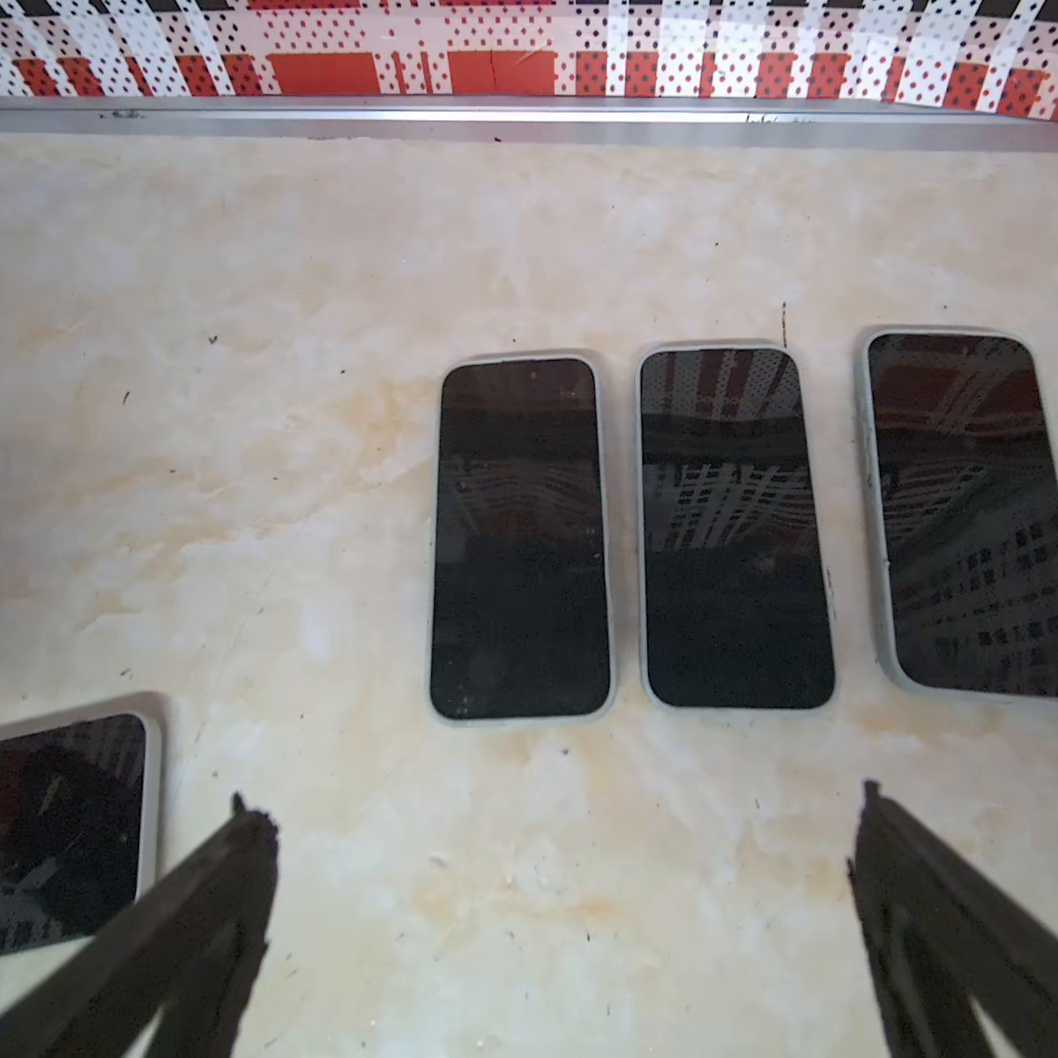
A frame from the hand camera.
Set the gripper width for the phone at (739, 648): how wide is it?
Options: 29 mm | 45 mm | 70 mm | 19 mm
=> 70 mm
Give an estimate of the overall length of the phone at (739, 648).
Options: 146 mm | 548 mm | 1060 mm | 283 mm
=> 146 mm
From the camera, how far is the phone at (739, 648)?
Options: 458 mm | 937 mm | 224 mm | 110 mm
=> 224 mm
